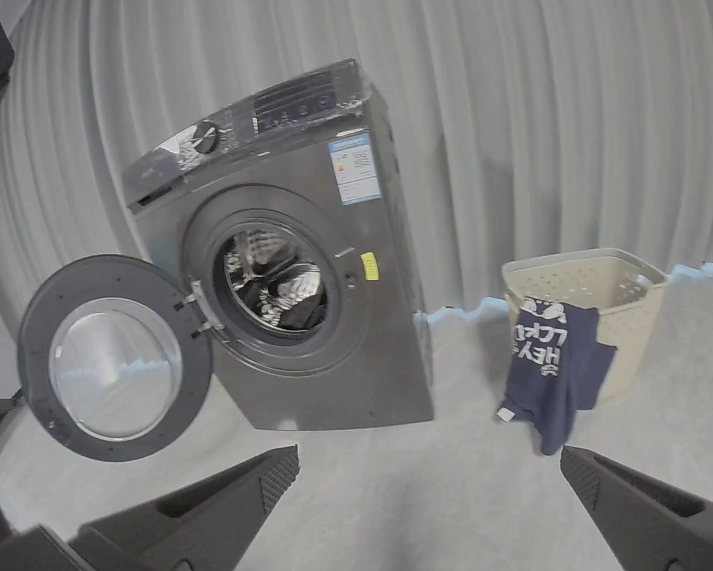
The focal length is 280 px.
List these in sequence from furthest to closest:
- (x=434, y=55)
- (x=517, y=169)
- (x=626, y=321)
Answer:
(x=517, y=169), (x=434, y=55), (x=626, y=321)

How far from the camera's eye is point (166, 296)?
600 mm

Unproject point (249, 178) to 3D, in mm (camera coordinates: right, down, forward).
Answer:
(-203, -196, 513)

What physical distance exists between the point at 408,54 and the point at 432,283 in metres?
0.87

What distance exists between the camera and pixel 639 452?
14.72 inches

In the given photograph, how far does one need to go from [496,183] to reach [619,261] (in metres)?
0.52

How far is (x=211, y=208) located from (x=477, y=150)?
0.87 meters

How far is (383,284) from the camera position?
55.1 centimetres

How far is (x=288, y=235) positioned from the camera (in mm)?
552

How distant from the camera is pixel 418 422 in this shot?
0.72 metres

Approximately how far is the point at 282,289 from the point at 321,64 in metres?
0.78

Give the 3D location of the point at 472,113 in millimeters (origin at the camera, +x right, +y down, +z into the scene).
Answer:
(382, -625, 872)

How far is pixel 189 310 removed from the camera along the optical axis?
2.084 ft

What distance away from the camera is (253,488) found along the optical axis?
2.91 inches

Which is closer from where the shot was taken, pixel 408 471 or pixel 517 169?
pixel 408 471

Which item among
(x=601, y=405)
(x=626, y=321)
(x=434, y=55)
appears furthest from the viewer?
(x=434, y=55)

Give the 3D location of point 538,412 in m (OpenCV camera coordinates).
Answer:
(0.410, 0.296, 0.523)

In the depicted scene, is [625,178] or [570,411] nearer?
[570,411]

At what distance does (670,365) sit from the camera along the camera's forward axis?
50.7cm

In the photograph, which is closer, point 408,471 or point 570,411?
point 570,411

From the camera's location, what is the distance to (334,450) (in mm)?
735

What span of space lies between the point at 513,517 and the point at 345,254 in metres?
0.64

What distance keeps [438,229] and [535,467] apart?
2.850ft
